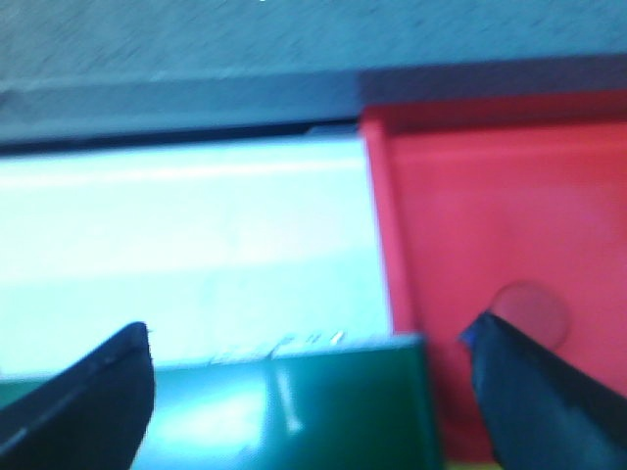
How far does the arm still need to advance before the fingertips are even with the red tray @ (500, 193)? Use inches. 9.4 in
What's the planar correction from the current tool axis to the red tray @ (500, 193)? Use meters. Right: 0.133 m, down: 0.032 m
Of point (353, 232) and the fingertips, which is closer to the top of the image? Point (353, 232)
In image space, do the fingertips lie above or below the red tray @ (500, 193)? Below
